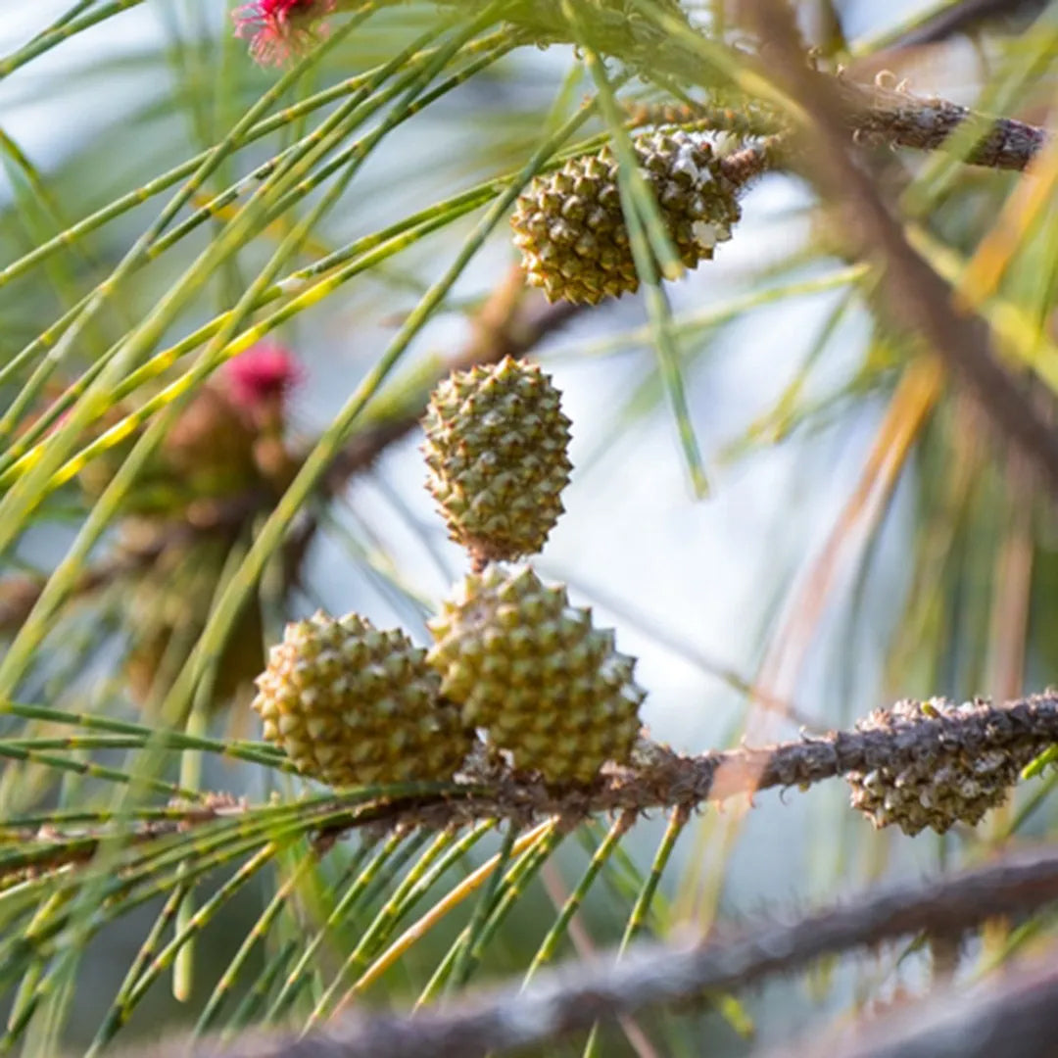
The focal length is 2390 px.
longest extent of the cone on branch seen at (596, 219)	0.7 inches
the cone on branch seen at (596, 219) real width	0.4 inches
